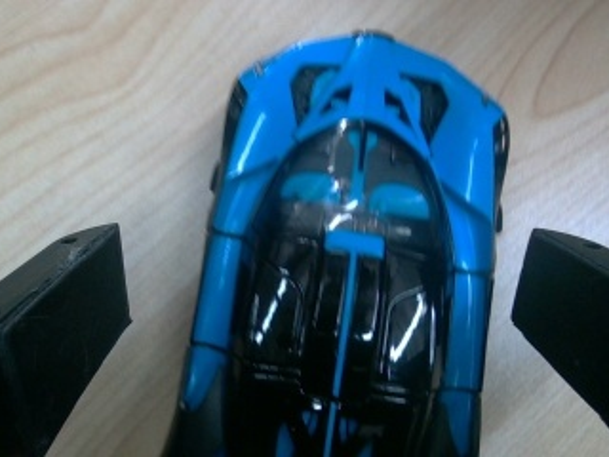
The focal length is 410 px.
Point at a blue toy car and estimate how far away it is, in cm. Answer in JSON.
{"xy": [339, 343], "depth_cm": 7.3}
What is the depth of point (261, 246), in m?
0.082
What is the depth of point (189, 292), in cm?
11.4
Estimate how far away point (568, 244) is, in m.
0.078
